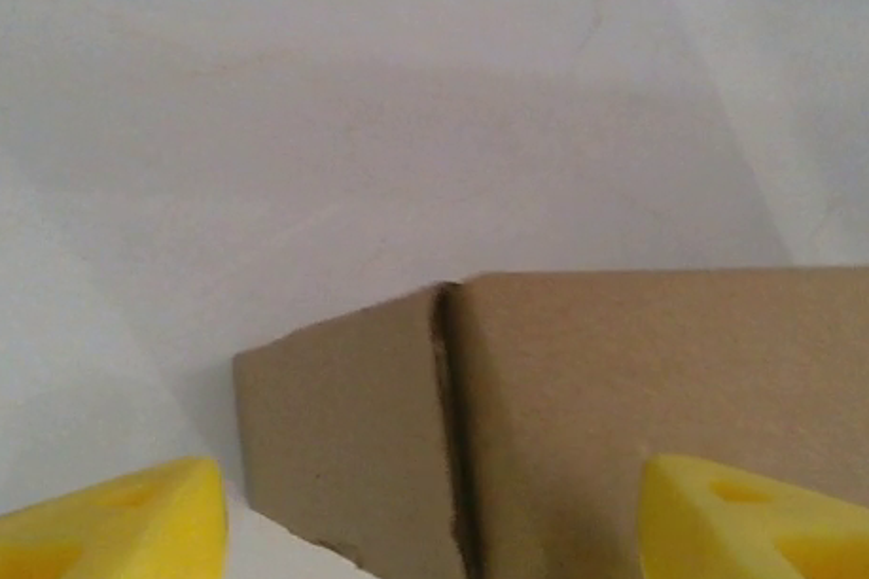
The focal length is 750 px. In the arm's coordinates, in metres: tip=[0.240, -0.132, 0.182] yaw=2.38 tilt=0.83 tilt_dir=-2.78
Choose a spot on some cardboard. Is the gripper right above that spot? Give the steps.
Cardboard: pixel (459, 436)
Where the gripper would land: (208, 458)
Offset right in the image ~ 0.020 m
Offset up in the image ~ 0.007 m
Image right, in the arm's axes = (cos(yaw), sin(yaw)) = (cos(2.38), sin(2.38)) = (-0.724, 0.690)
Image up, in the arm's axes = (-sin(yaw), cos(yaw)) = (-0.690, -0.724)
Move = offset right * image right + offset up * image up = 0.020 * (-0.724, 0.690) + 0.007 * (-0.690, -0.724) = (-0.019, 0.009) m
Target = tip + move = (0.240, -0.132) + (-0.019, 0.009) = (0.221, -0.123) m
Length of the move = sqrt((-0.019)**2 + 0.009**2) = 0.021 m
Lined up (within 0.02 m)? 0.021 >= 0.02, so no
